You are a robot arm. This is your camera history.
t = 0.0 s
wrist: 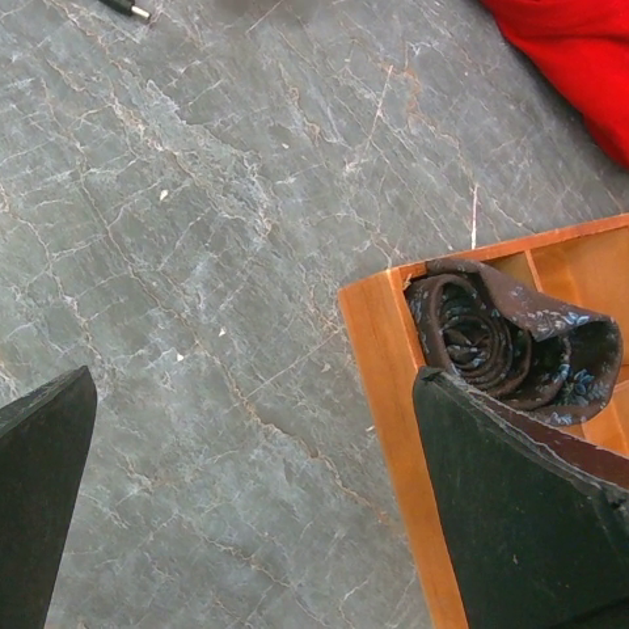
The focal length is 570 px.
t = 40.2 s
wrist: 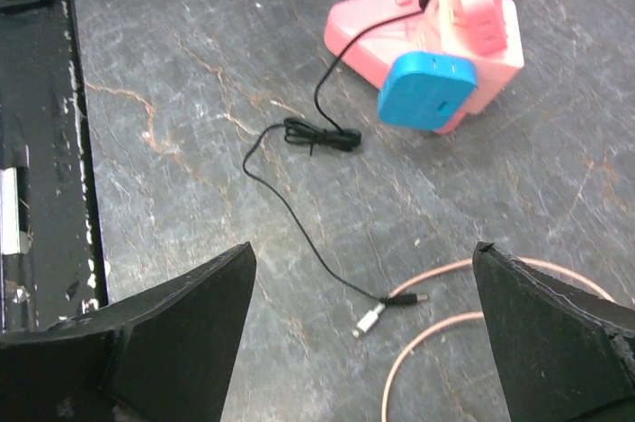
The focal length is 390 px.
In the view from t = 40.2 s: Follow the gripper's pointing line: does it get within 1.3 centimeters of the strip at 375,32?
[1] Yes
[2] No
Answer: [2]
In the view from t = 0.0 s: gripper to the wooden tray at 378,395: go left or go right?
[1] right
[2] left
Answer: [1]
